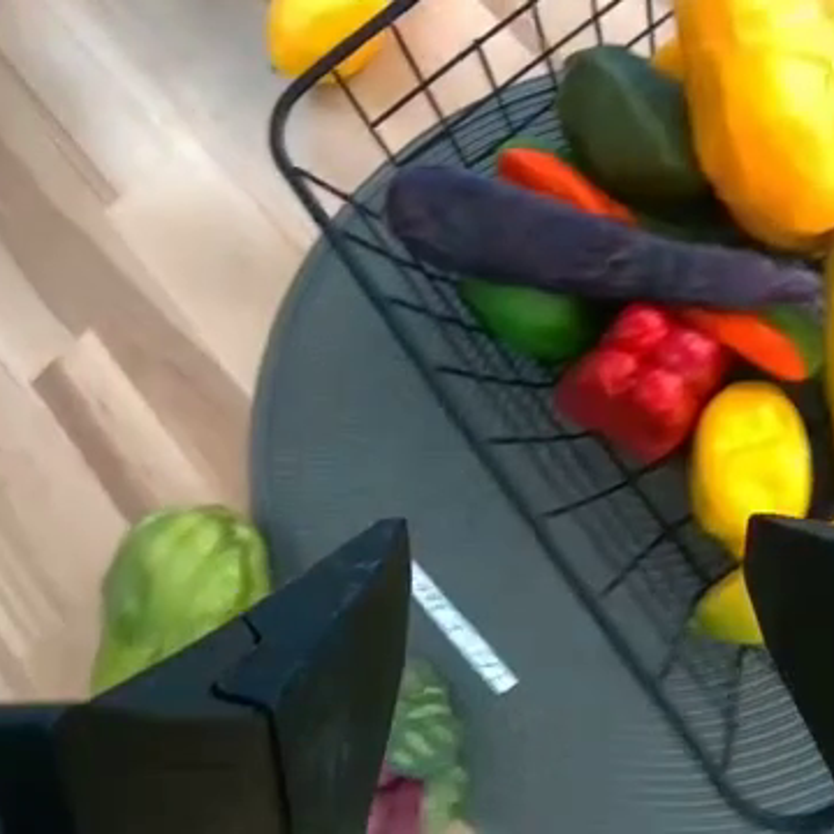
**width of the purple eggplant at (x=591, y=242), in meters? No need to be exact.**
0.03 m.

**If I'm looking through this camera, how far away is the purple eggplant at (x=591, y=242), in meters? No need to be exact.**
0.27 m.

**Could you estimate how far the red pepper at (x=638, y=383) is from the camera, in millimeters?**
278 mm.

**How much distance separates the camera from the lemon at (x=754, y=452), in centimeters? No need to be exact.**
29 cm.

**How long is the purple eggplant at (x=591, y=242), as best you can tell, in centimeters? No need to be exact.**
14 cm.

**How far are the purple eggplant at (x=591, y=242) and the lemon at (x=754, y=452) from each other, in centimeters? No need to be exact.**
10 cm.

